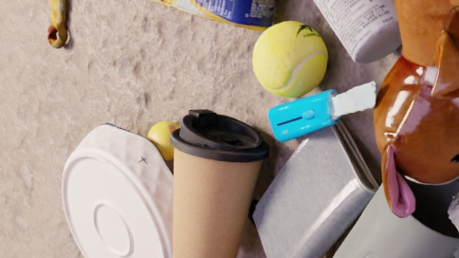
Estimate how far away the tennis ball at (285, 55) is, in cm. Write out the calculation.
Edge pixels: (290, 20), (290, 99)
Real size ≈ 6.7 cm
Size in the image = 99 - 20 = 79 px
Focal length ≈ 870 px
Distance = focal length · real size / size in the image = 870 · 6.7 / 79 = 73.8 cm
